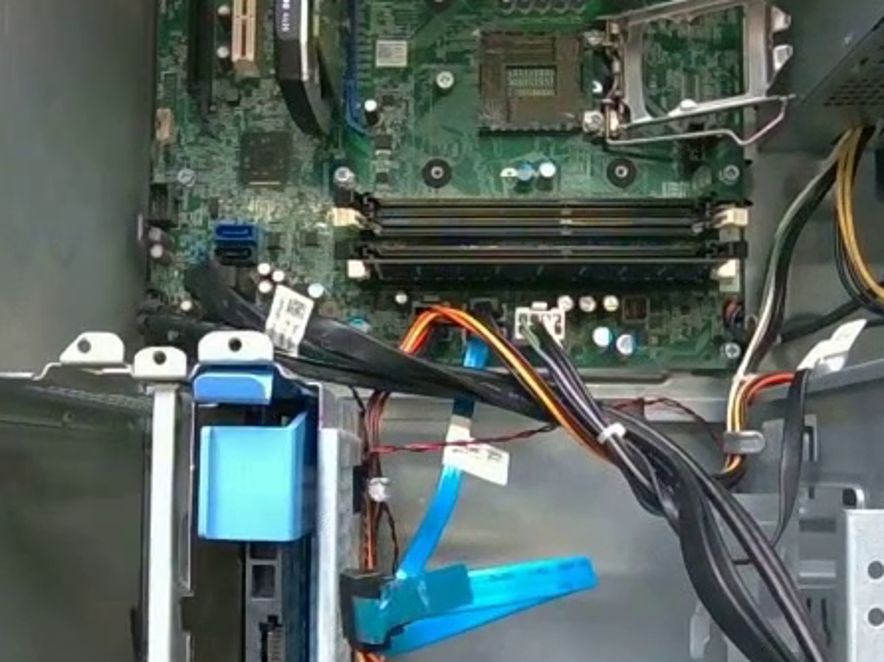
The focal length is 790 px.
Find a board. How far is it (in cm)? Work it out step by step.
Pixel: (421, 22)
Endpoints: (156, 144), (746, 168)
Span in pixels = sqrt((746 - 156)^2 + (168 - 144)^2) = 590 px
Physical span: about 24.3 cm
Depth = focal length * physical span / span in pixels = 790 * 24.3 / 590 = 32.5 cm
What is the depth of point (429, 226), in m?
0.314
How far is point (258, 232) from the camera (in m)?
0.323
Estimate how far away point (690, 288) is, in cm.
31.6
